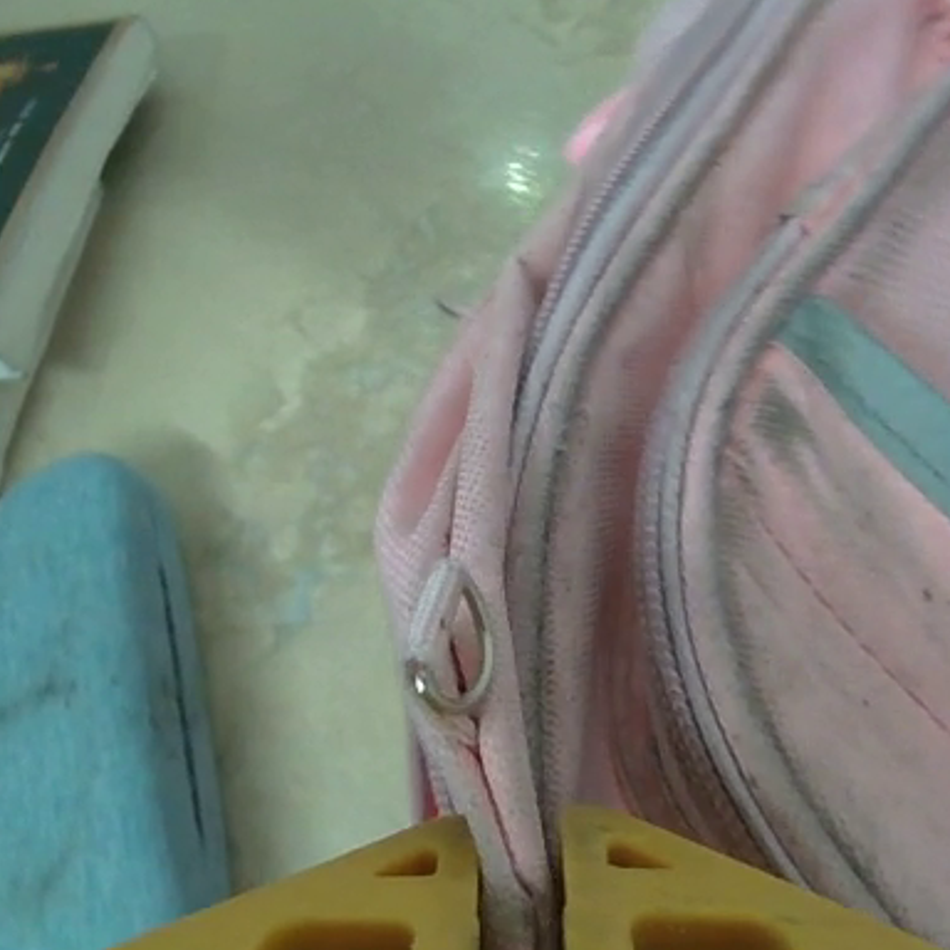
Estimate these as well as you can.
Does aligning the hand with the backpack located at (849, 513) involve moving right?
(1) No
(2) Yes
(2) Yes

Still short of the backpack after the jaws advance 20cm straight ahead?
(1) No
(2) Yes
(1) No

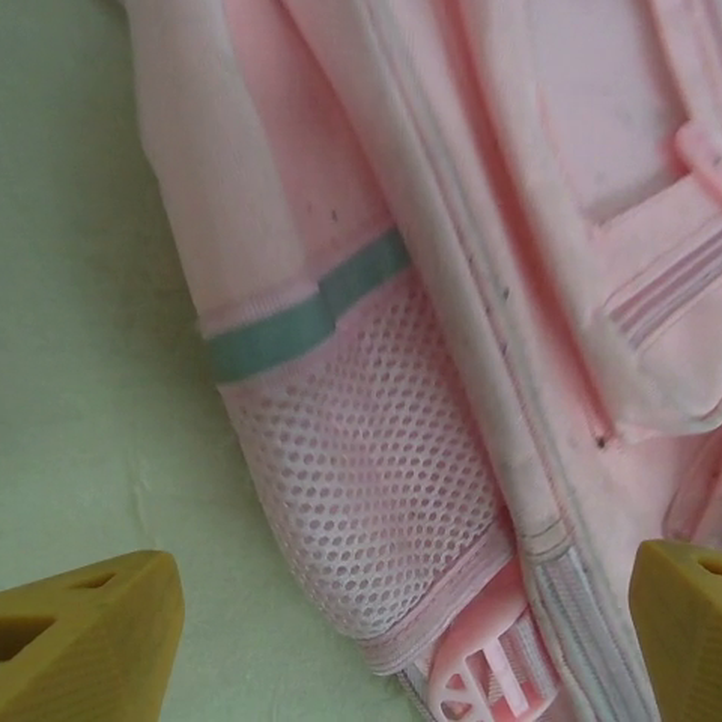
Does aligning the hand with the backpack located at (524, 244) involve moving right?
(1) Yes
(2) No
(1) Yes

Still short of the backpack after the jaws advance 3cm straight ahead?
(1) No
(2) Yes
(2) Yes

